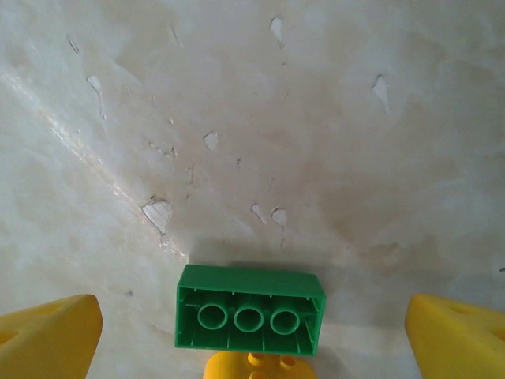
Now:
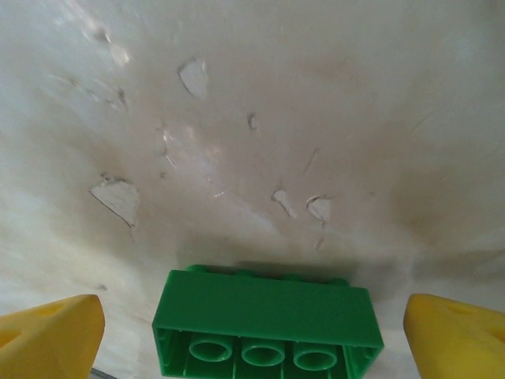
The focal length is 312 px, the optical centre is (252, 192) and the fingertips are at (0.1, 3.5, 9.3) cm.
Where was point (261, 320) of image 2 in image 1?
[247, 283]
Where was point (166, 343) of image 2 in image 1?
[183, 309]
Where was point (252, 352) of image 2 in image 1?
[241, 316]
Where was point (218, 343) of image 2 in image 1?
[218, 306]
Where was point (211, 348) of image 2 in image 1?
[212, 314]
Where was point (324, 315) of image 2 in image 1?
[288, 282]
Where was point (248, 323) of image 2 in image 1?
[239, 285]
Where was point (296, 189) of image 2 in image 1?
[264, 204]
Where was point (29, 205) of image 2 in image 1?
[100, 220]
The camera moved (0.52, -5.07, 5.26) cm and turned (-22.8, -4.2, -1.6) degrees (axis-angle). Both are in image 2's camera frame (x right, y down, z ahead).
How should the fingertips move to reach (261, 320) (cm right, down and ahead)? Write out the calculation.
Same point in image 1: (247, 283)
Lens distortion: small
With the camera's turn undone = (247, 283) rotated by (22.8, 4.2, 1.6) degrees = (269, 156)
Disparity in y = 156 - 320 = -164 px
Pixels from centre = 156 - 192 = -36 px
Depth = (focal length * move down - pixels from centre * move ahead) / disparity = (312 * (-5.07) - (-36) * 5.26) / (-164) = (-1581.84 - (-189.36)) / (-164) = -1392.48 / (-164) = 8.5 cm
Right of the camera = (x - centre x) * depth / focal length = (261 - 252) * 8.5 / 312 = 0.2 cm
Down from the camera = (y - centre y) * depth / focal length = (320 - 192) * 8.5 / 312 = 3.5 cm
From the fingertips = (right, down, depth) - fingertips = (0.2, 3.5, 8.5) - (0.1, 3.5, 9.3) = (0.1, 0.0, -0.8) cm
Between the fingers? yes
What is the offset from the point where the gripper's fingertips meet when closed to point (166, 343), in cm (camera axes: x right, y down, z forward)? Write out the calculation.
Same point in image 1: (183, 309)
Lens distortion: small
With the camera's turn undone = (183, 309) rotated by (22.8, 4.2, 1.6) degrees = (209, 178)
Disparity in y = 178 - 343 = -165 px
Pixels from centre = 178 - 192 = -14 px
Depth = (focal length * move down - pixels from centre * move ahead) / disparity = (312 * (-5.07) - (-14) * 5.26) / (-165) = (-1581.84 - (-73.64)) / (-165) = -1508.2 / (-165) = 9.1 cm
Right of the camera = (x - centre x) * depth / focal length = (166 - 252) * 9.1 / 312 = -2.5 cm
Down from the camera = (y - centre y) * depth / focal length = (343 - 192) * 9.1 / 312 = 4.4 cm
From the fingertips = (right, down, depth) - fingertips = (-2.5, 4.4, 9.1) - (0.1, 3.5, 9.3) = (-2.6, 0.9, -0.2) cm
Between the fingers? maybe
